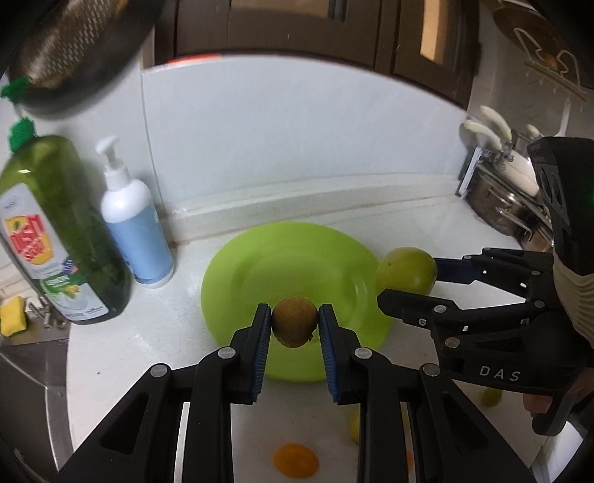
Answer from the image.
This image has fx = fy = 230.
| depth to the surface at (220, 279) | 0.254 metres |
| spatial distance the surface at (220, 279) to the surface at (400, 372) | 0.222 metres |
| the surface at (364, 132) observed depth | 0.325 metres |
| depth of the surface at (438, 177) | 0.478 metres |
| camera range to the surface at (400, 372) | 0.070 metres |
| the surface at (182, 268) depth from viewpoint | 0.282 metres |
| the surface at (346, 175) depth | 0.378 metres |
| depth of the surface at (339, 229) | 0.366 metres |
